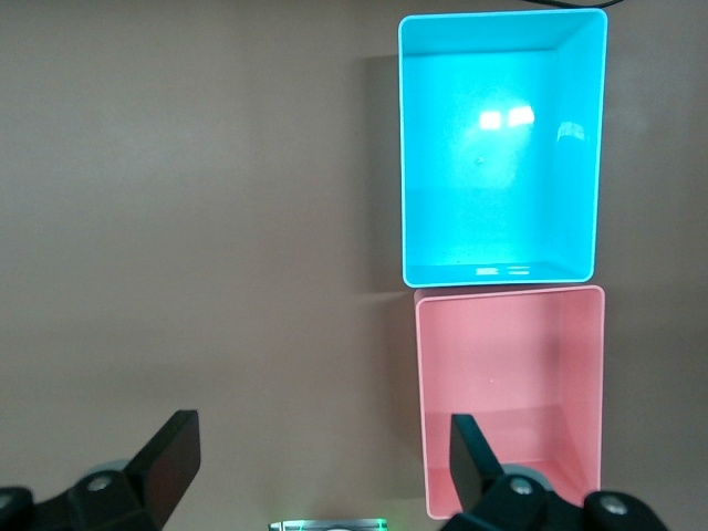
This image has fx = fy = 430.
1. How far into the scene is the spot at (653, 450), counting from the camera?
about 67.0cm
